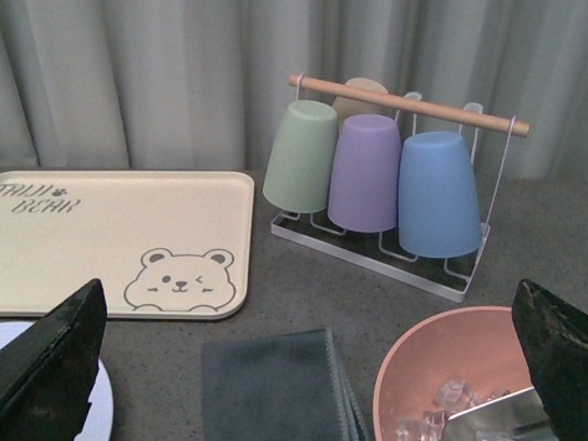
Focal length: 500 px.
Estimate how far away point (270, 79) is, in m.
0.69
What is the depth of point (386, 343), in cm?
46.2
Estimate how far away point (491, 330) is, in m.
0.36
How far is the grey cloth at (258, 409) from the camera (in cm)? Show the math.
Physical size ≈ 12.2 cm
Opposite edges: (203, 416), (354, 397)
Apparent size = √((354 − 203)² + (416 − 397)²) = 152 px
Depth = focal length × physical size ÷ apparent size = 500 × 12.2 ÷ 152 = 40.1 cm
